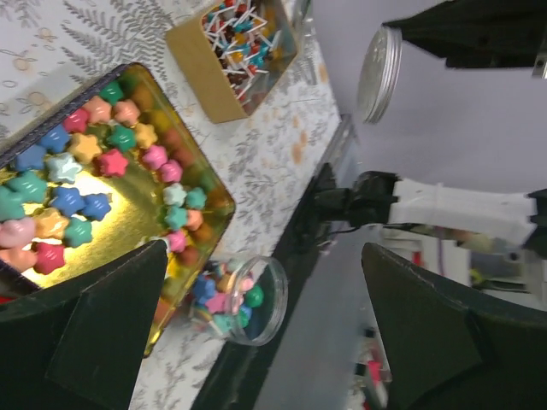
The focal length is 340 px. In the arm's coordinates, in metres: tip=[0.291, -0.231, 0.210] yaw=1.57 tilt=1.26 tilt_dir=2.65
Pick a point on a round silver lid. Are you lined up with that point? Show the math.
Round silver lid: pixel (382, 57)
Going straight down, the gripper lands at: (68, 246)
Offset right in the picture: about 0.142 m
Offset up in the picture: about 0.156 m
Picture right, in the arm's axes = (cos(yaw), sin(yaw)) = (cos(1.57), sin(1.57)) = (0.001, 1.000)
Picture up, in the arm's axes = (-sin(yaw), cos(yaw)) = (-1.000, 0.001)
Move = offset right * picture right + offset up * picture up = 0.142 * (0.001, 1.000) + 0.156 * (-1.000, 0.001) = (-0.156, 0.142) m
New position = tip + move = (0.291, -0.231) + (-0.156, 0.142) = (0.135, -0.089) m
Distance to move = sqrt((-0.156)^2 + 0.142^2) = 0.211 m
Lined up (within 0.02 m)? 0.211 >= 0.02, so no
